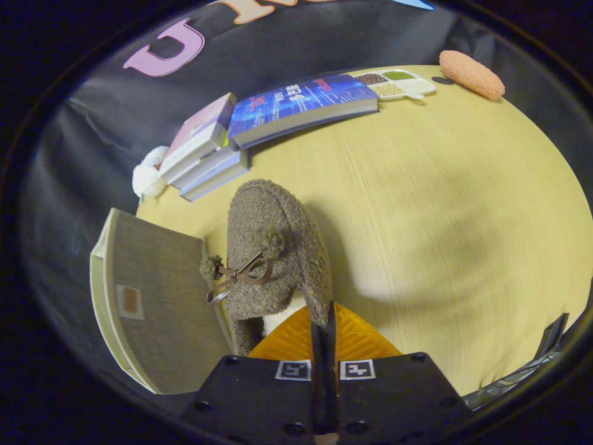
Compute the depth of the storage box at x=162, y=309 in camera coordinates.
The storage box at x=162, y=309 sits about 17.8 cm away.

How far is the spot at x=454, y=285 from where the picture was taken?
14.4 cm from the camera.

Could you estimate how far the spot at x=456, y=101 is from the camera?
The spot at x=456, y=101 sits about 22.0 cm away.

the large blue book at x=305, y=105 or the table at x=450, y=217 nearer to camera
The table is closest.

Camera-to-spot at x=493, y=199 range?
The camera is 15.0 cm from the spot at x=493, y=199.

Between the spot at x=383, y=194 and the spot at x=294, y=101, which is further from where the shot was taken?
The spot at x=294, y=101.

